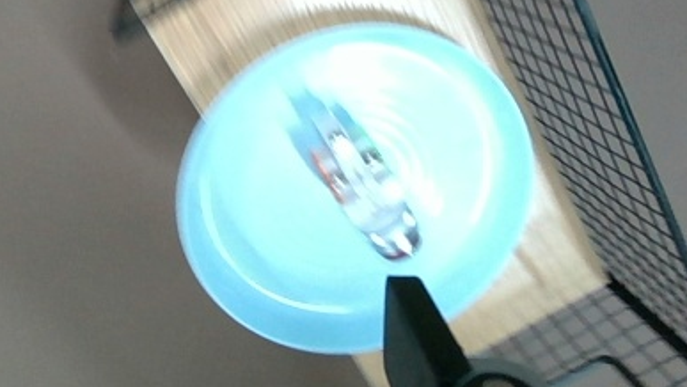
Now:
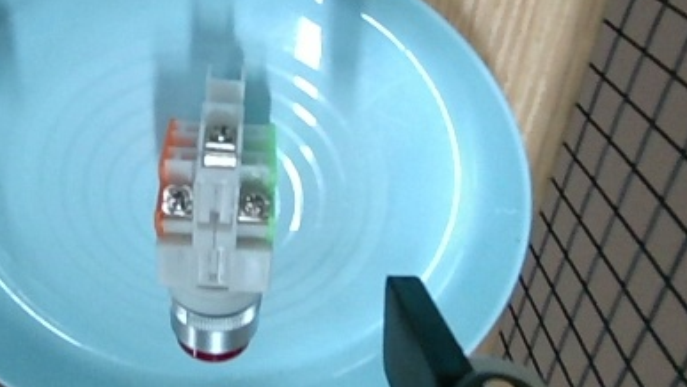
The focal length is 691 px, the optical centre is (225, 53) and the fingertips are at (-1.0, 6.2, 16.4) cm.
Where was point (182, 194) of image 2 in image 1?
[337, 175]
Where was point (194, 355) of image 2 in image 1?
[398, 259]
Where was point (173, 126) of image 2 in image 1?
[313, 153]
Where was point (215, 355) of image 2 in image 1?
[406, 249]
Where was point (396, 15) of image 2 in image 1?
[375, 36]
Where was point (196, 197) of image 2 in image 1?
[344, 171]
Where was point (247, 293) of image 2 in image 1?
[398, 204]
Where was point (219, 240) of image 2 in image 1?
[367, 184]
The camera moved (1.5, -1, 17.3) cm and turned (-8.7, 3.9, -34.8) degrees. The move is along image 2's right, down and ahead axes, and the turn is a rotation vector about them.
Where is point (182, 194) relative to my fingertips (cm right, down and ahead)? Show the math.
In image 1: (337, 175)
Lens distortion: small
Without the rotation = (337, 175) rotated by (8.7, -3.9, 34.8) degrees = (233, 102)
Disparity in y = 102 − 194 = -92 px
Pixels from centre = 102 − 53 = 49 px
Depth = (focal length × move down − pixels from centre × move ahead) ÷ disparity = (691 × (-1) − 49 × 17.3) ÷ (-92) = (-691 − 847.7) ÷ (-92) = -1538.7 ÷ (-92) = 16.7 cm
Right of the camera = (x − centre x) × depth ÷ focal length = (182 − 225) × 16.7 ÷ 691 = -1.0 cm
Down from the camera = (y − centre y) × depth ÷ focal length = (194 − 53) × 16.7 ÷ 691 = 3.4 cm
Offset = (right, down, depth) − fingertips = (-1.0, 3.4, 16.7) − (-1.0, 6.2, 16.4) = (0.0, -2.8, 0.3) cm
Between the fingers? no
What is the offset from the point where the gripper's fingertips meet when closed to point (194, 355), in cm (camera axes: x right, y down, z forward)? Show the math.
In image 1: (398, 259)
Lens distortion: small
Without the rotation = (398, 259) rotated by (8.7, -3.9, 34.8) degrees = (235, 198)
Disparity in y = 198 − 355 = -157 px
Pixels from centre = 198 − 53 = 145 px
Depth = (focal length × move down − pixels from centre × move ahead) ÷ disparity = (691 × (-1) − 145 × 17.3) ÷ (-157) = (-691 − 2508.5) ÷ (-157) = -3199.5 ÷ (-157) = 20.4 cm
Right of the camera = (x − centre x) × depth ÷ focal length = (194 − 225) × 20.4 ÷ 691 = -0.9 cm
Down from the camera = (y − centre y) × depth ÷ focal length = (355 − 53) × 20.4 ÷ 691 = 8.9 cm
Offset = (right, down, depth) − fingertips = (-0.9, 8.9, 20.4) − (-1.0, 6.2, 16.4) = (0.1, 2.7, 4.0) cm
Between the fingers? no
